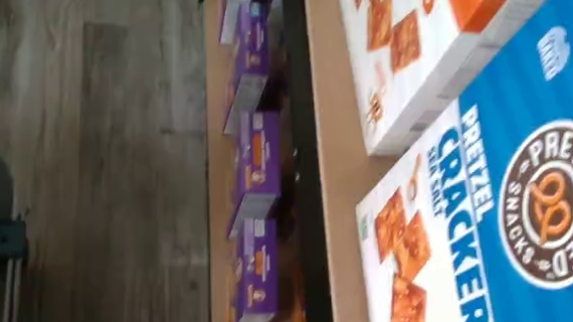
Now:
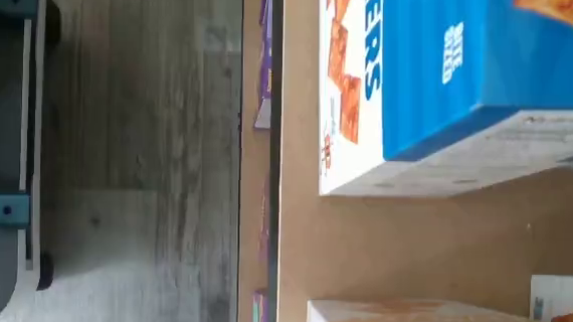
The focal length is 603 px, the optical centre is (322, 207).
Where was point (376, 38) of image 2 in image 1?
[481, 310]
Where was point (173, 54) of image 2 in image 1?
[138, 273]
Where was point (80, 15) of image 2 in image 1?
[44, 242]
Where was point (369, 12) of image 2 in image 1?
[463, 284]
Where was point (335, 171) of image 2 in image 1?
out of view
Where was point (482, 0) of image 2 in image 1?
out of view
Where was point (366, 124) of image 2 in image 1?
out of view
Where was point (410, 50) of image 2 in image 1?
out of view
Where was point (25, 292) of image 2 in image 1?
out of view
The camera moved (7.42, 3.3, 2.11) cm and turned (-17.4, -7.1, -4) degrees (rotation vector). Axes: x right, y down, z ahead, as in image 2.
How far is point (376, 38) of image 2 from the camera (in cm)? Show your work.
Match in image 1: (481, 310)
Lens distortion: small
With the camera's turn undone = (481, 310) rotated by (17.4, 7.1, 4) degrees = (561, 140)
Parallax in x = 561 - 376 = 185 px
Pixels from centre = 561 - 322 = 239 px
Depth = (focal length * move right - pixels from centre * move ahead) / parallax = (603 * 7.42 - 239 * 2.11) / 185 = (4474.26 - 504.29) / 185 = 3969.97 / 185 = 21.5 cm
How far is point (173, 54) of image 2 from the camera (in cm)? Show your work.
Match in image 1: (138, 273)
Lens distortion: small
With the camera's turn undone = (138, 273) rotated by (17.4, 7.1, 4) degrees = (218, 78)
Parallax in x = 218 - 173 = 45 px
Pixels from centre = 218 - 322 = -104 px
Depth = (focal length * move right - pixels from centre * move ahead) / parallax = (603 * 7.42 - (-104) * 2.11) / 45 = (4474.26 - (-219.44)) / 45 = 4693.7 / 45 = 104.3 cm
